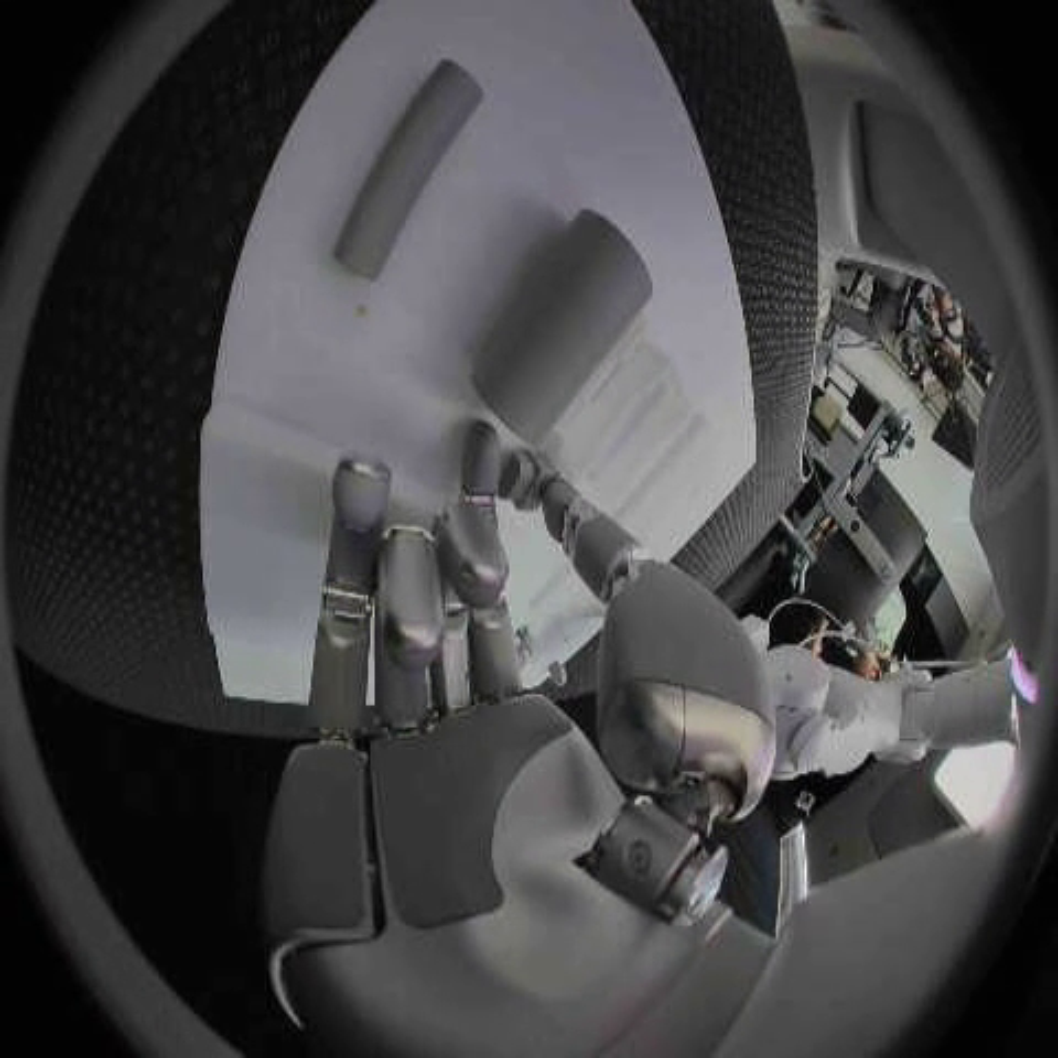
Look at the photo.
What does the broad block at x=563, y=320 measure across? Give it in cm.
3.2 centimetres.
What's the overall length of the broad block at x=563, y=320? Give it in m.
0.057 metres.
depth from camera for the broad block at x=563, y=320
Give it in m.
0.075 metres.
